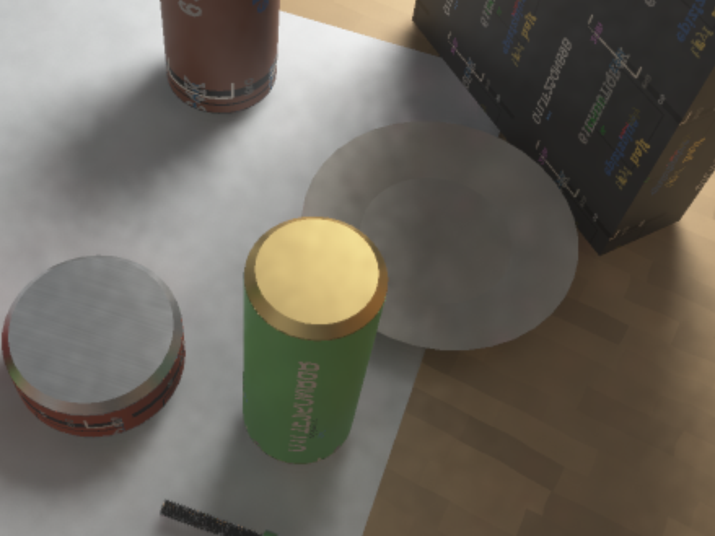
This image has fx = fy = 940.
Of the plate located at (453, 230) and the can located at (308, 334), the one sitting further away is the plate.
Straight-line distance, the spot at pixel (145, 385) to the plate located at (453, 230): 8 inches.
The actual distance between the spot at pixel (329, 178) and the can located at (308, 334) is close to 8 inches.
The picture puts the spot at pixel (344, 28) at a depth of 24 inches.
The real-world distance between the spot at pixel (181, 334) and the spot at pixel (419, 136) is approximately 7 inches.
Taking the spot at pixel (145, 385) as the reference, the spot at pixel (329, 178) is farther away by 4 inches.
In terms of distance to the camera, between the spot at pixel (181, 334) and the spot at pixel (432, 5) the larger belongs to the spot at pixel (432, 5).
